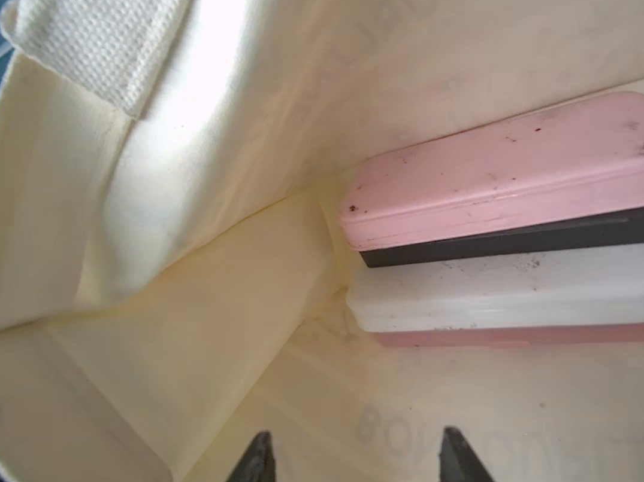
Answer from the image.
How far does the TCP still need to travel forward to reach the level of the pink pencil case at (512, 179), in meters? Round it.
0.13 meters
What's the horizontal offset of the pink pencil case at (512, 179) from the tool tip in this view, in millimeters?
83 millimeters right
